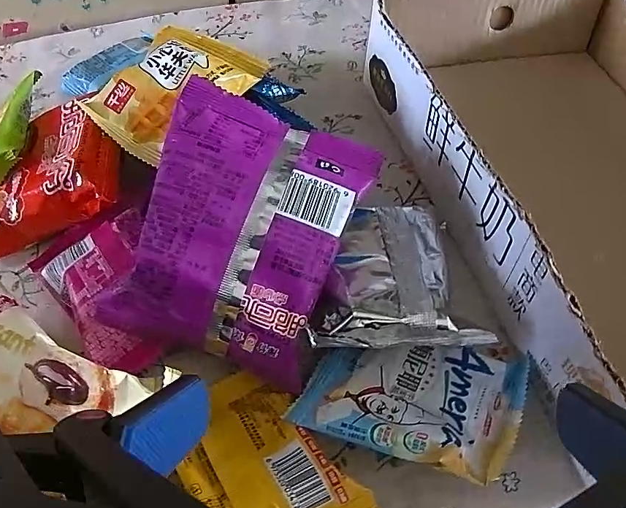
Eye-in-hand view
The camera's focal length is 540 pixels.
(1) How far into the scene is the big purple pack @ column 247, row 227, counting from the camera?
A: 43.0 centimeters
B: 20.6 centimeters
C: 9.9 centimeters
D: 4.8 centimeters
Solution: B: 20.6 centimeters
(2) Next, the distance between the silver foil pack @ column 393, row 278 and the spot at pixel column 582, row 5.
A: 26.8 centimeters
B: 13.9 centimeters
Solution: A: 26.8 centimeters
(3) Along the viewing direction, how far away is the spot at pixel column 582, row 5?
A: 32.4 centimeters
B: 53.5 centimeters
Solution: A: 32.4 centimeters
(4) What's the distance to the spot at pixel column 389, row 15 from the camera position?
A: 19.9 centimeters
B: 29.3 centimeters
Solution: B: 29.3 centimeters
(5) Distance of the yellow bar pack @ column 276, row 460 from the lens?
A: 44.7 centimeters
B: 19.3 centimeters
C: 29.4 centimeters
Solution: B: 19.3 centimeters
